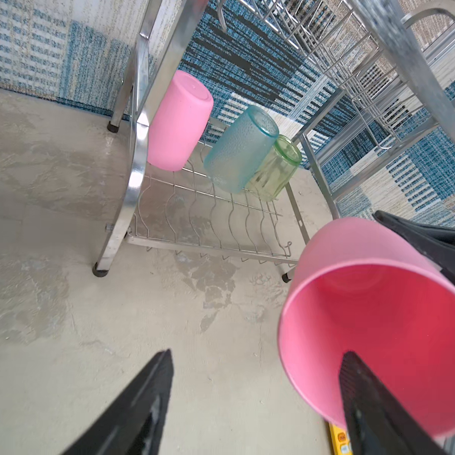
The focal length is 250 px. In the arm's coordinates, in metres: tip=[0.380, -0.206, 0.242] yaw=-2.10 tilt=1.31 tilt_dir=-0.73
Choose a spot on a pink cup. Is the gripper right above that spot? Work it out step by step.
Pink cup: at (185, 108)
Where the gripper would land: (99, 439)
Offset right in the image ≈ -0.048 m (as if seen from straight overhead; perspective puts the point's pixel right of the landing spot)
Offset up in the image ≈ 0.272 m
Image right, in the arm's axes = (cos(yaw), sin(yaw)) = (cos(-2.10), sin(-2.10)) = (-0.505, -0.863)
Image up, in the arm's axes = (-sin(yaw), cos(yaw)) = (0.863, -0.505)
Move = offset right × image right + offset up × image up = -0.048 × (-0.505, -0.863) + 0.272 × (0.863, -0.505) = (0.259, -0.096) m
New position = tip + move = (0.380, -0.206) + (0.259, -0.096) = (0.639, -0.302) m
Length of the move = √(0.259² + (-0.096)²) = 0.276 m
Lined up (within 0.02 m)? 0.276 ≥ 0.02, so no
